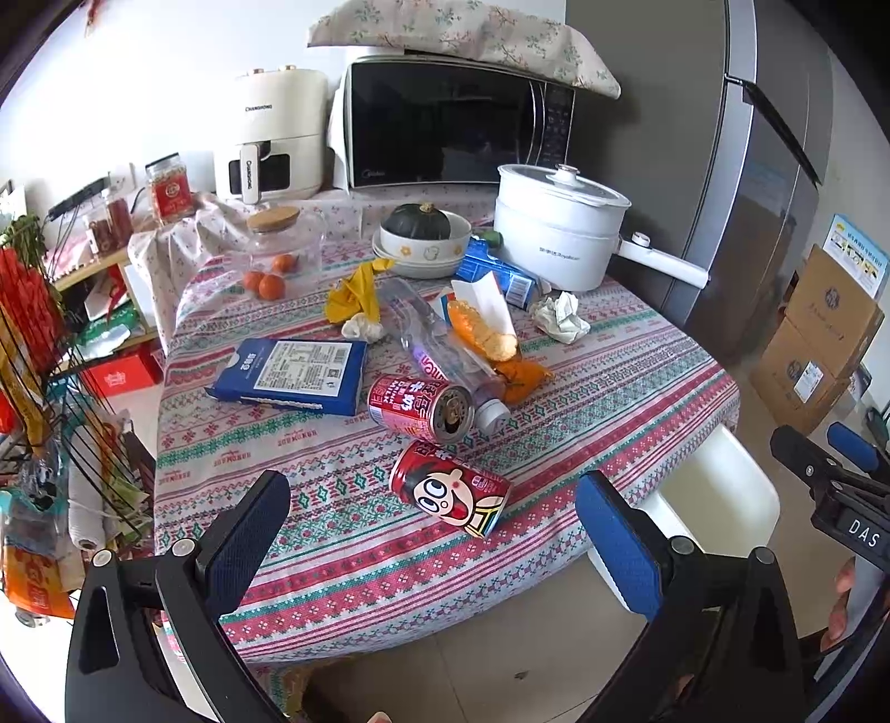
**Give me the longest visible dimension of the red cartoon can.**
8.5 centimeters

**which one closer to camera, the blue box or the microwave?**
the blue box

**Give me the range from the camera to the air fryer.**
46.2 centimeters

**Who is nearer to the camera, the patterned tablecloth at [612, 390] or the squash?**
the patterned tablecloth

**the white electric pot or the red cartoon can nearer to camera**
the red cartoon can

